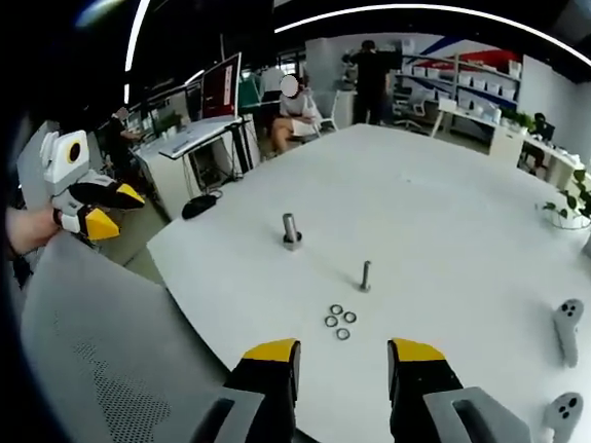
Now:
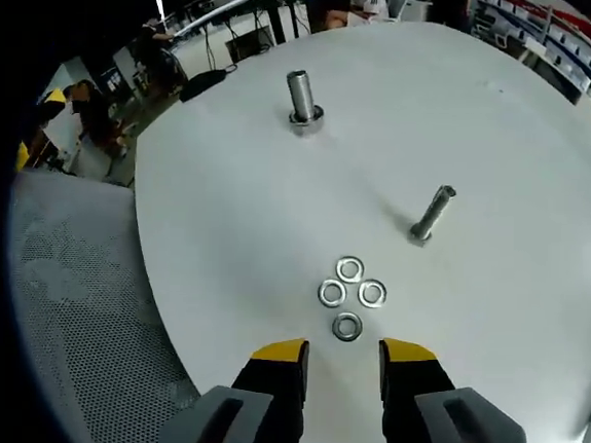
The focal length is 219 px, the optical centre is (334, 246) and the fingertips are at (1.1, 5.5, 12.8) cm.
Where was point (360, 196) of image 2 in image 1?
[331, 277]
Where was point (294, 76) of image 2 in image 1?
[286, 217]
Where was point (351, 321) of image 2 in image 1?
[344, 330]
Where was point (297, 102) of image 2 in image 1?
[288, 232]
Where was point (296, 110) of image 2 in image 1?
[286, 235]
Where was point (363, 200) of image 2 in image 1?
[333, 278]
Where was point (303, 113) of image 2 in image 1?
[291, 238]
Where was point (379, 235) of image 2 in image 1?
[344, 293]
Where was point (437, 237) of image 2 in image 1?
[374, 287]
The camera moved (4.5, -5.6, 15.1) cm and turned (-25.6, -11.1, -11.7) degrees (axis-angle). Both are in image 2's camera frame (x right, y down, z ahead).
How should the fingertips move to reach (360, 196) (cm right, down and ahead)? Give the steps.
Same point in image 1: (331, 277)
Lens distortion: small
With the camera's turn undone = (331, 277) rotated by (25.6, 11.1, 11.7) degrees = (379, 180)
Parallax in x = 379 - 360 = 19 px
Pixels from centre = 379 - 334 = 45 px
Depth = (focal length × move right - pixels from centre × move ahead) / parallax = (219 × 4.5 - 45 × 15.1) / 19 = (985.5 - 679.5) / 19 = 306 / 19 = 16.1 cm
Right of the camera ≈ 2.0 cm
Down from the camera ≈ -3.8 cm
From the fingertips = (right, down, depth) - fingertips = (2.0, -3.8, 16.1) - (1.1, 5.5, 12.8) = (0.9, -9.3, 3.3) cm
Would the fingertips close on that exact spot? no
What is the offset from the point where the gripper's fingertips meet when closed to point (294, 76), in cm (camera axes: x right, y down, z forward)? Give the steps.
Same point in image 1: (286, 217)
Lens distortion: too large to triangulate
Depth ≈ 13.7 cm
Right of the camera ≈ -3.3 cm
Down from the camera ≈ -14.0 cm
From the fingertips = (right, down, depth) - fingertips = (-3.3, -14.0, 13.7) - (1.1, 5.5, 12.8) = (-4.4, -19.5, 0.9) cm
Would the fingertips close on that exact spot? no
